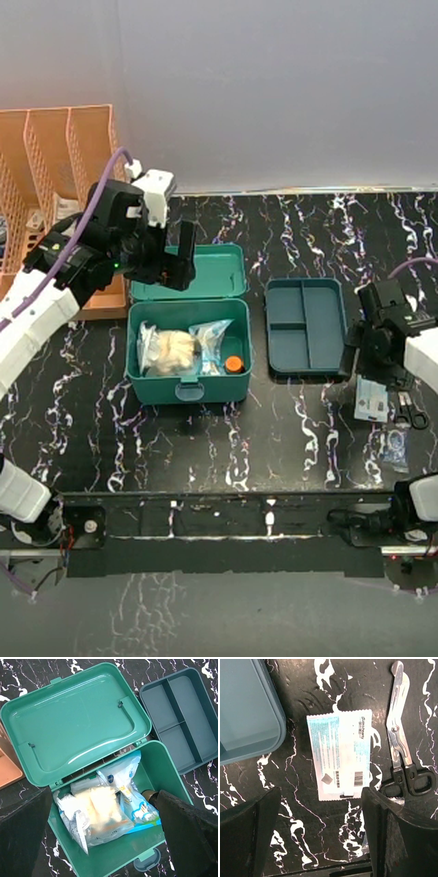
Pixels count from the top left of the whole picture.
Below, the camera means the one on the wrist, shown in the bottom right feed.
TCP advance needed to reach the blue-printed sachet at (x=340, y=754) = 4.6 cm
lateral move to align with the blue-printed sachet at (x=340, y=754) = right 1.9 cm
